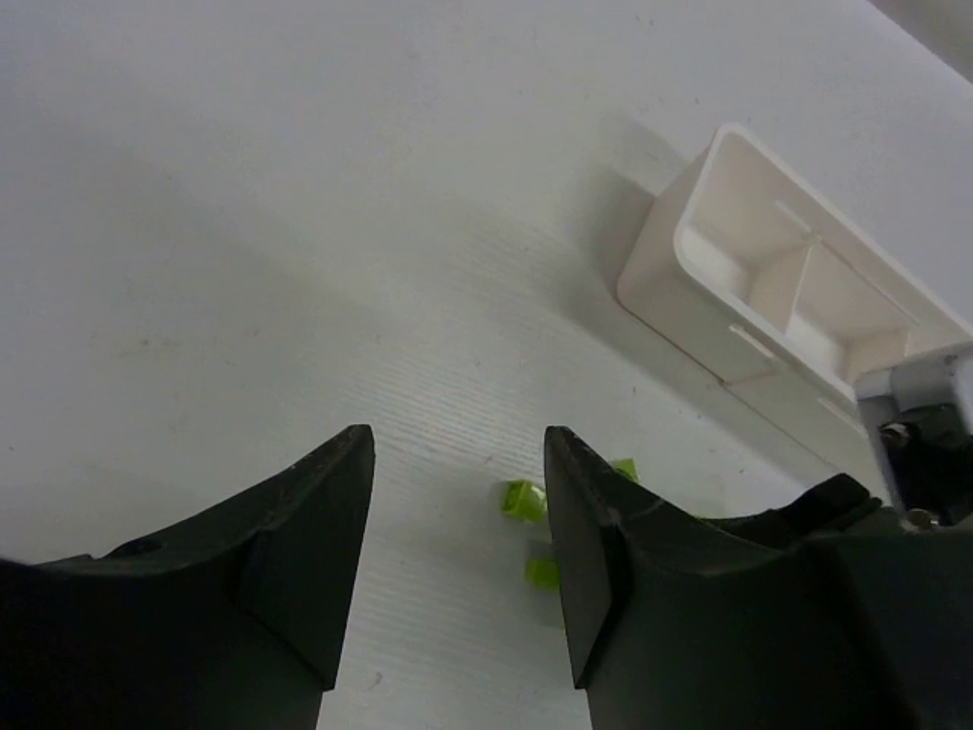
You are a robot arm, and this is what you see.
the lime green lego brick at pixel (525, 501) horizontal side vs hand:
right
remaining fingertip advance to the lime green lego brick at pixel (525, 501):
0.038 metres
